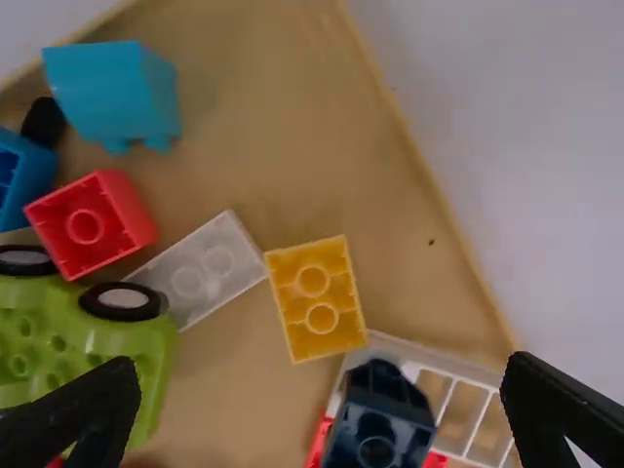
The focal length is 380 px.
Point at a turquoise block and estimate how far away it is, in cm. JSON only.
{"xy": [118, 93], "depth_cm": 12.5}
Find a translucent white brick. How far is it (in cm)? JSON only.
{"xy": [202, 267], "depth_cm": 15.6}
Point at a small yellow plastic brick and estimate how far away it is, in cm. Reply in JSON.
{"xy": [317, 298], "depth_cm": 14.8}
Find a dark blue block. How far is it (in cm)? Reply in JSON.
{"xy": [378, 423], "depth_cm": 13.0}
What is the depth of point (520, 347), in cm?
17.9
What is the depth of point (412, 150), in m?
0.158
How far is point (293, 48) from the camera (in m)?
0.150
